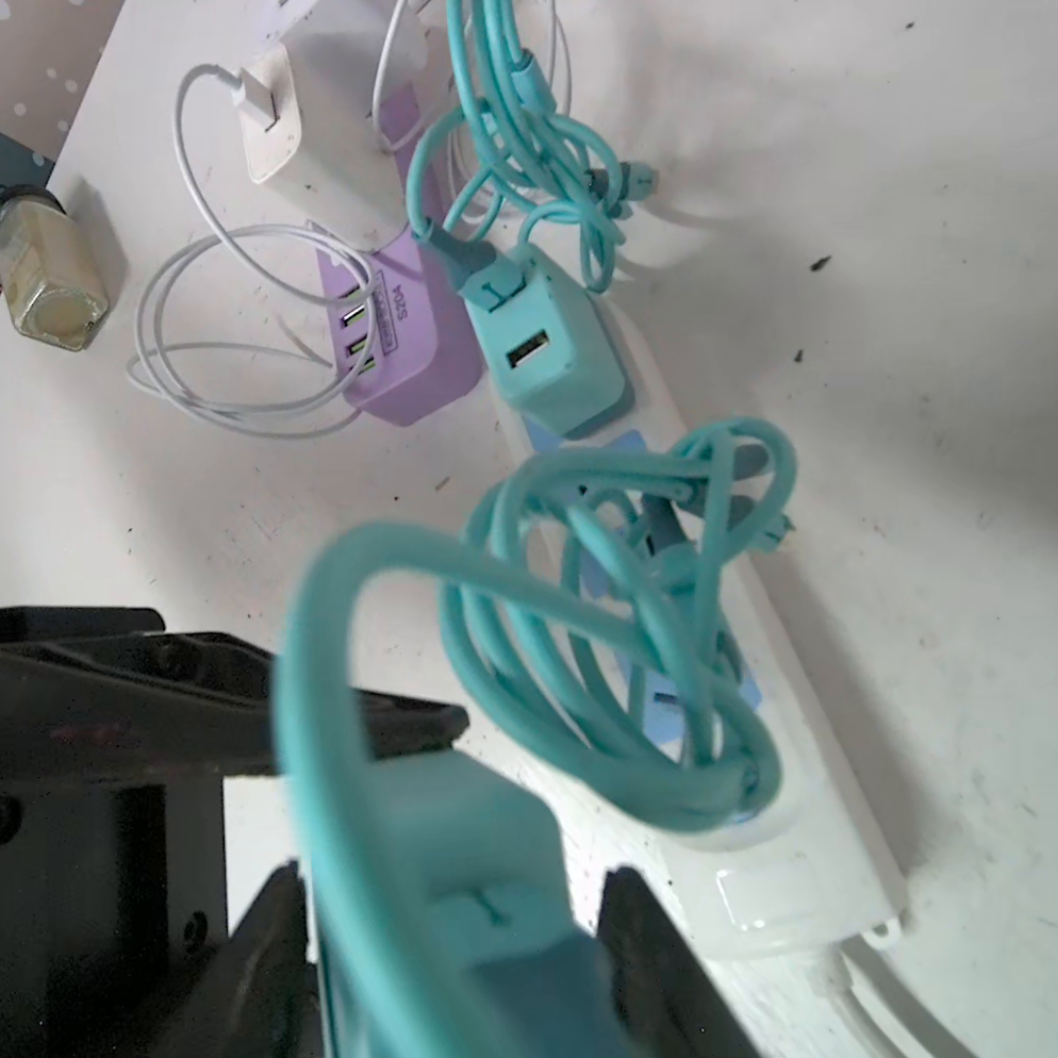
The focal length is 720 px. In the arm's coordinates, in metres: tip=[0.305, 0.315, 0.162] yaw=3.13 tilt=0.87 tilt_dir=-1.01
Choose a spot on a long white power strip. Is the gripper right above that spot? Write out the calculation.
Long white power strip: at (799, 893)
Spot straight below the gripper: (719, 777)
Offset right in the image ≈ 0.023 m
Offset up in the image ≈ -0.021 m
Image right, in the arm's axes = (cos(yaw), sin(yaw)) = (cos(3.13), sin(3.13)) = (-1.000, 0.012)
Image up, in the arm's axes = (-sin(yaw), cos(yaw)) = (-0.012, -1.000)
Move = offset right × image right + offset up × image up = 0.023 × (-1.000, 0.012) + (-0.021) × (-0.012, -1.000) = (-0.023, 0.021) m
New position = tip + move = (0.305, 0.315) + (-0.023, 0.021) = (0.282, 0.336) m
Length of the move = √((-0.023)² + 0.021²) = 0.031 m
Lined up (within 0.02 m)? 0.031 ≥ 0.02, so no
